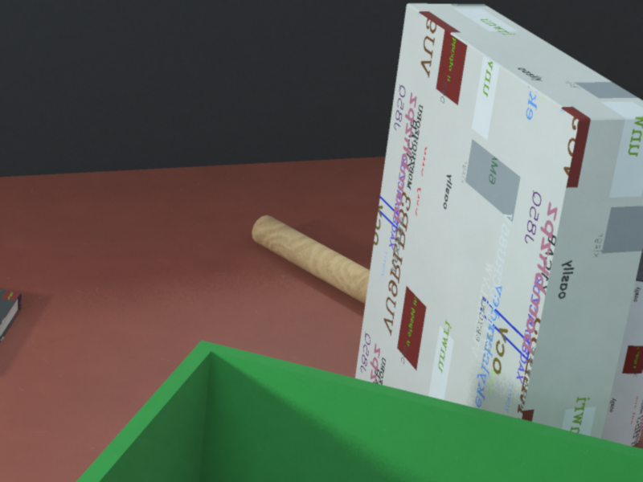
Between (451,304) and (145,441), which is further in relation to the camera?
(451,304)

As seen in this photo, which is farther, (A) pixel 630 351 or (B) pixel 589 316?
(A) pixel 630 351

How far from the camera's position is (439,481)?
68.9 cm

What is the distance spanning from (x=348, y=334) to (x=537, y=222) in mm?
381

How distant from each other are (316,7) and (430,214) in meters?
0.559

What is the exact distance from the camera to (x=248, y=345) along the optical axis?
107.5 cm

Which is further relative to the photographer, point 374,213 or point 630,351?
point 374,213

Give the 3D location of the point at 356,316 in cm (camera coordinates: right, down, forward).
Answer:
(2.7, 5.8, 113.9)

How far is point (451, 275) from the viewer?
33.02 inches

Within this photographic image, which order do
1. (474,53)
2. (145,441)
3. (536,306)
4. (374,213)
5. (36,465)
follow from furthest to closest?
1. (374,213)
2. (36,465)
3. (474,53)
4. (536,306)
5. (145,441)

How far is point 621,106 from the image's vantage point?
2.401ft

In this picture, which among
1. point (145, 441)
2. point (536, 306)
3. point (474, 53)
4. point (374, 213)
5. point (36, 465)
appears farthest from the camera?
point (374, 213)

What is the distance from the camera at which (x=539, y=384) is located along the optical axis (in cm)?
76.6

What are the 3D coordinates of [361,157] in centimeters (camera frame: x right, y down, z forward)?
(4.0, -8.3, 146.6)

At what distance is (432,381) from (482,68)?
0.633ft

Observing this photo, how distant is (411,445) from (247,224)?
61.3 cm

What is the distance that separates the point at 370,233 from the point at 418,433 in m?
0.617

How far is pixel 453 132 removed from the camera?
2.715 feet

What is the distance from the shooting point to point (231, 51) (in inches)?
53.50

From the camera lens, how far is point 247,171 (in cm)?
139.7

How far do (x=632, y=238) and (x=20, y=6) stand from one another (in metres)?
0.688

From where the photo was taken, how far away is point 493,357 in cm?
79.7

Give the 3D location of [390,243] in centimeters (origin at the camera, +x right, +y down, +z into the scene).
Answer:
(4.3, 0.2, 91.4)
